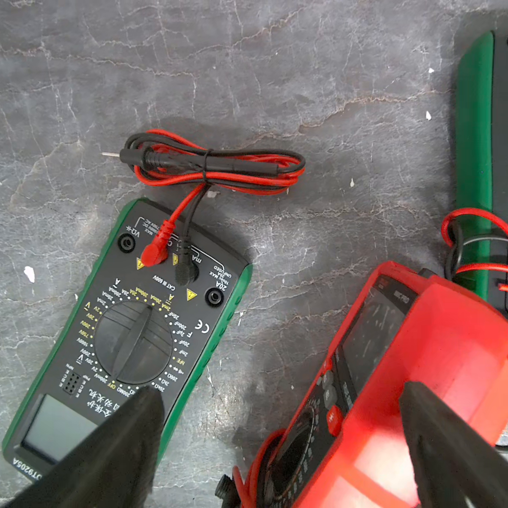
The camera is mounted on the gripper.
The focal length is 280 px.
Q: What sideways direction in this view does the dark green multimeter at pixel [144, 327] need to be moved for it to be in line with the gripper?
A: Right
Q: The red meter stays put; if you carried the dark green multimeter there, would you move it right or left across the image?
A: Right
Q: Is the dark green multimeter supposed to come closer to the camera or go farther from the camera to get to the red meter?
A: Closer
